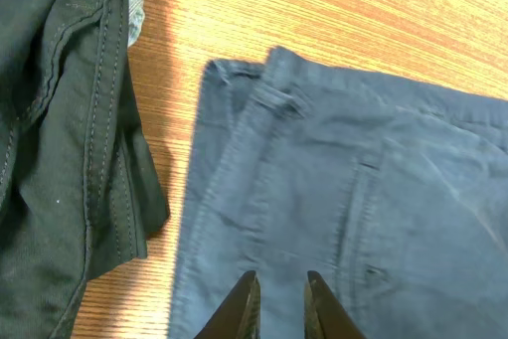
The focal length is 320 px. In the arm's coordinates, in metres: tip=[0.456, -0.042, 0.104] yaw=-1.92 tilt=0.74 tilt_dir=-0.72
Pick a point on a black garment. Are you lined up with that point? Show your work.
Black garment: at (67, 206)
Where the gripper would land if lowered straight down: (225, 265)
Offset right in the image ≈ -0.075 m
Offset up in the image ≈ 0.027 m
Image right, in the arm's axes = (cos(yaw), sin(yaw)) = (cos(-1.92), sin(-1.92)) = (-0.342, -0.940)
Image up, in the arm's axes = (-sin(yaw), cos(yaw)) = (0.940, -0.342)
Move = offset right × image right + offset up × image up = -0.075 × (-0.342, -0.940) + 0.027 × (0.940, -0.342) = (0.051, 0.061) m
New position = tip + move = (0.456, -0.042) + (0.051, 0.061) = (0.507, 0.019) m
Length of the move = √(0.051² + 0.061²) = 0.080 m
Lined up (within 0.02 m)? 0.080 ≥ 0.02, so no
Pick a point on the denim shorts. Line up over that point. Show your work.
Denim shorts: at (387, 181)
Where the gripper would land if lowered straight down: (225, 265)
Offset right in the image ≈ 0.126 m
Offset up in the image ≈ 0.064 m
Image right, in the arm's axes = (cos(yaw), sin(yaw)) = (cos(-1.92), sin(-1.92)) = (-0.342, -0.940)
Image up, in the arm's axes = (-sin(yaw), cos(yaw)) = (0.940, -0.342)
Move = offset right × image right + offset up × image up = 0.126 × (-0.342, -0.940) + 0.064 × (0.940, -0.342) = (0.017, -0.140) m
New position = tip + move = (0.456, -0.042) + (0.017, -0.140) = (0.473, -0.182) m
Length of the move = √(0.017² + (-0.140)²) = 0.141 m
Lined up before the move (within 0.02 m)? 0.141 ≥ 0.02, so no
